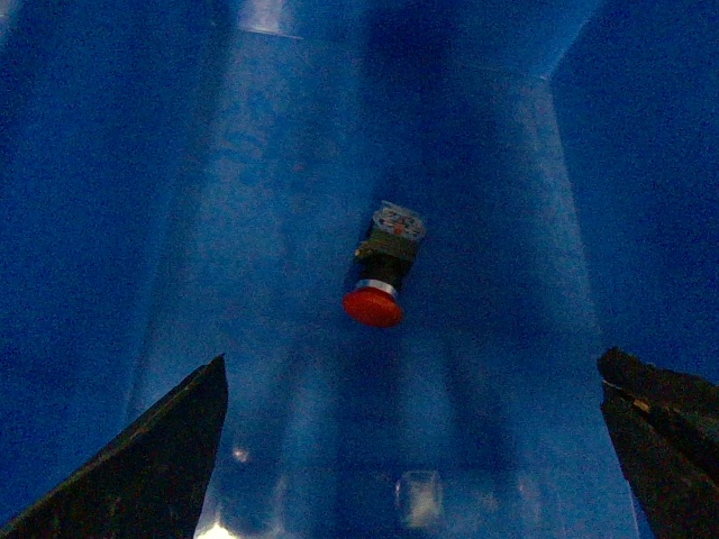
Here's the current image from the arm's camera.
- Pixel (218, 28) — depth in centimeters? Roughly is fine.
- approximately 38 cm
- What depth would a depth sensor at the camera report for pixel (469, 213) in centimeters? Roughly is fine.
- approximately 36 cm
- Along the optical axis, what's the offset from pixel (12, 352) to pixel (515, 392) in centimeters? Roughly is fine.
- approximately 15 cm
- What distance is pixel (531, 341) from the camera at in centimeters? Roughly is fine.
- approximately 32 cm
- For this image, determine the depth of pixel (475, 500). I need it in centimeters. Roughly is fine.
- approximately 27 cm
- what depth is pixel (94, 367) at
I need it in centimeters. Roughly is fine.
- approximately 22 cm
- What distance is there between pixel (475, 500) and pixel (94, 367) in centimeters? Roughly is fine.
- approximately 22 cm
